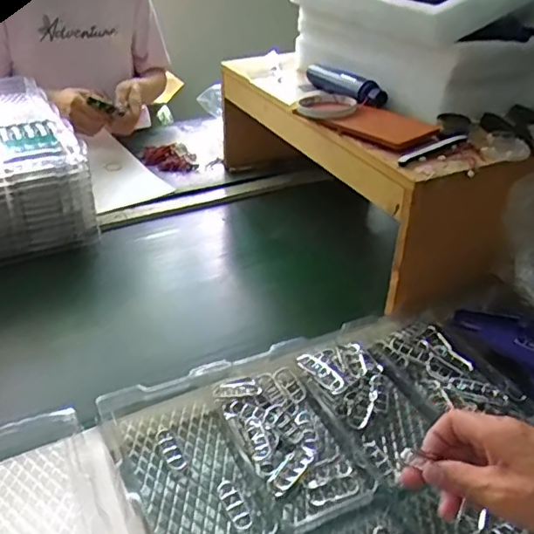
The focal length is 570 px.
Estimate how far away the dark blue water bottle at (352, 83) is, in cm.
90.4
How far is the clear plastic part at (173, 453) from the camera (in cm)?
58.1
